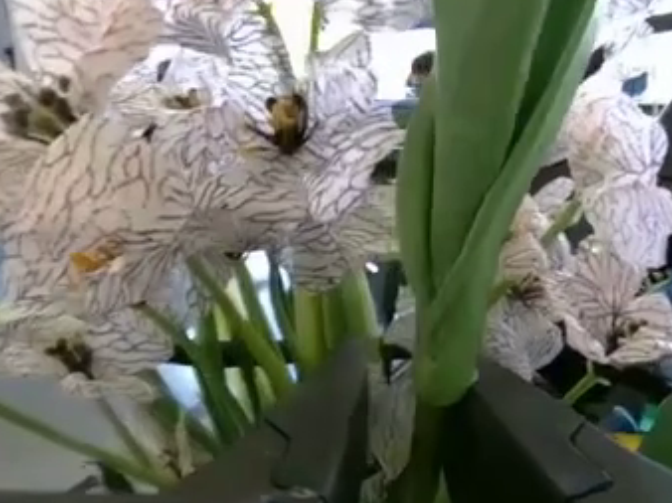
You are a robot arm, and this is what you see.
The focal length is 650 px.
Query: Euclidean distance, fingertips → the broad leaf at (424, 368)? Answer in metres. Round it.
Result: 0.02
